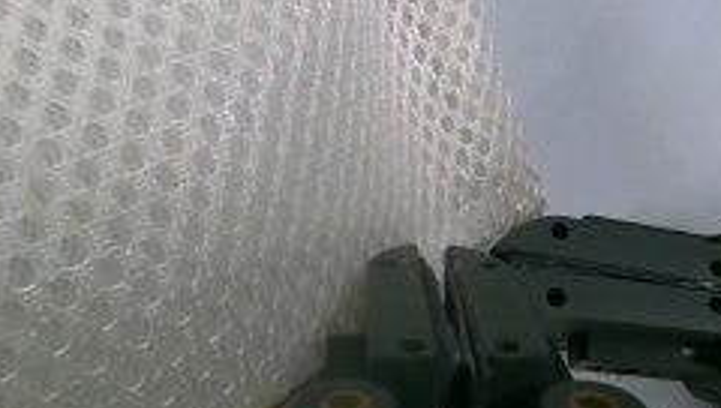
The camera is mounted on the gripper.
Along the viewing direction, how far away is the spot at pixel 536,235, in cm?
9.7

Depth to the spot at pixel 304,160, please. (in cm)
10.1

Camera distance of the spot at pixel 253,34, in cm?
9.6

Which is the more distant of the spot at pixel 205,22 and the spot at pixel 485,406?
spot at pixel 205,22

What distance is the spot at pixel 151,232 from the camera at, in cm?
8.0

